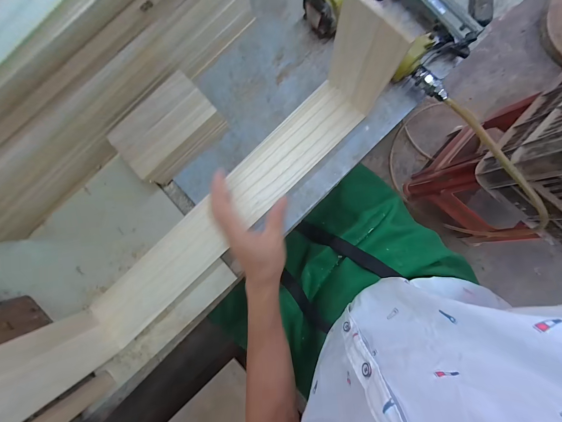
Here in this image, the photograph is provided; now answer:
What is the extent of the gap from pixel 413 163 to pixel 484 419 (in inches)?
40.58

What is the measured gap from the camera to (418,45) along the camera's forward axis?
363 millimetres

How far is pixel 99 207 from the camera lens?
42.1cm

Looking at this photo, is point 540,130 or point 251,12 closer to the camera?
point 251,12

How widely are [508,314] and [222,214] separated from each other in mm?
271

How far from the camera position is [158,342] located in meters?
0.391

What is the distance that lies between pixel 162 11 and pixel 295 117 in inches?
8.56

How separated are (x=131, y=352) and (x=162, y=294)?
0.344 ft

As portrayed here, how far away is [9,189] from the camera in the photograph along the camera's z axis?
0.340 metres

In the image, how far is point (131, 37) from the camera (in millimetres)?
299

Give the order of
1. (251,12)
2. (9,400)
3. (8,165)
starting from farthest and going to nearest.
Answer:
(251,12), (8,165), (9,400)

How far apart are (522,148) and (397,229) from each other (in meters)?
0.294

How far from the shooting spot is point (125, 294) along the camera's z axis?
393 millimetres

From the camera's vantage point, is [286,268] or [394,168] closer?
[286,268]

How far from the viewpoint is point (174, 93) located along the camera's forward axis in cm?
34.9

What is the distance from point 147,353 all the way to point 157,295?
9.4 centimetres

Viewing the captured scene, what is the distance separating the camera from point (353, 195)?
47.0 centimetres

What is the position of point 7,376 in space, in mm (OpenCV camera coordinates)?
(-299, 181, 259)

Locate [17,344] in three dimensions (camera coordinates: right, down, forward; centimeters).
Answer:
(-33.3, 16.8, 29.8)

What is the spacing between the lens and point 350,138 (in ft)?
1.266

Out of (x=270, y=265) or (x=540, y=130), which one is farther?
(x=540, y=130)

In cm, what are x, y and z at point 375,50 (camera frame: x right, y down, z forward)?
(10.8, -18.4, 27.1)

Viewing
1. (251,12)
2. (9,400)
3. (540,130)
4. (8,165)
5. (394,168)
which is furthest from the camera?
(394,168)
